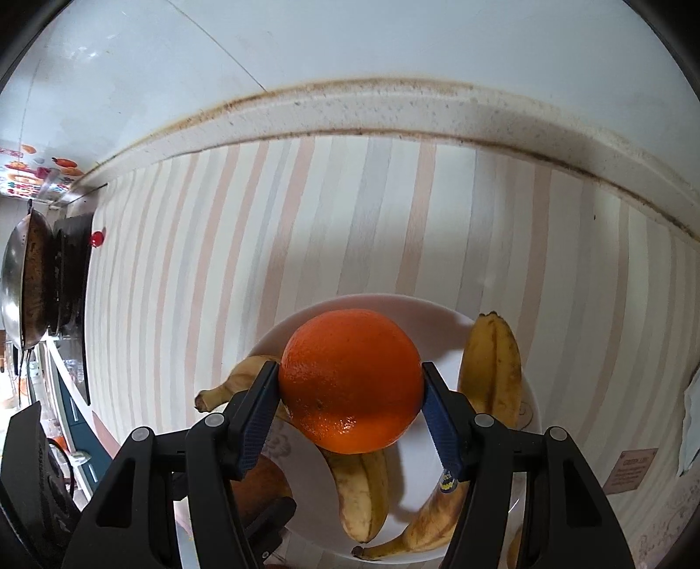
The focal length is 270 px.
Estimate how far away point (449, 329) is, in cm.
13.0
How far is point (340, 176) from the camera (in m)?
0.18
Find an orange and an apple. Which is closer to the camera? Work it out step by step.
Orange: pixel (350, 381), depth ≈ 9.1 cm
Apple: pixel (262, 486), depth ≈ 11.6 cm
Compare the depths: 9.1 < 11.6
Closer to the camera: orange
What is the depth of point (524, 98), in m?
0.10
